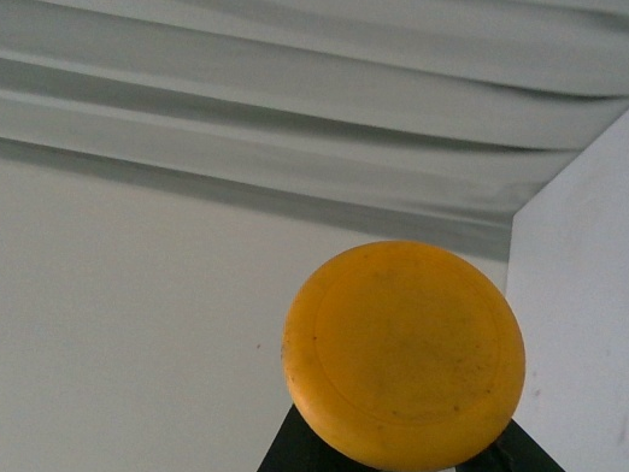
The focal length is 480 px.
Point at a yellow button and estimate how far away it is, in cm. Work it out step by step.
Pixel: (405, 348)
Opposite edges: (282, 356), (523, 356)
Apparent span = 523 - 282 = 241 px
Physical span ≈ 3.7 cm
Depth = focal length · physical span / apparent span = 480 · 3.7 / 241 = 7.4 cm
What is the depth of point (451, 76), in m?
0.507
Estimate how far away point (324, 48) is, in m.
0.481
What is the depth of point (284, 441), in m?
0.073
